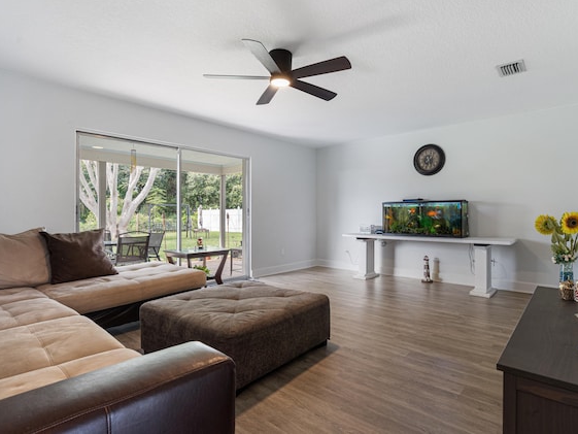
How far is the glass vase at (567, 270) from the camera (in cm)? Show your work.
Edges: (566, 262), (566, 281)
True span ~ 12.5 cm
Span in pixels = 281 - 262 = 19 px
Focal length ~ 320 px
Distance from the camera = focal length * true span / span in pixels = 320 * 12.5 / 19 = 210.5 cm
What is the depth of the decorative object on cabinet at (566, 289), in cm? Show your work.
Edges: (566, 280), (566, 301)
True span ~ 11.5 cm
Span in pixels = 301 - 280 = 21 px
Distance from the camera = focal length * true span / span in pixels = 320 * 11.5 / 21 = 175.2 cm
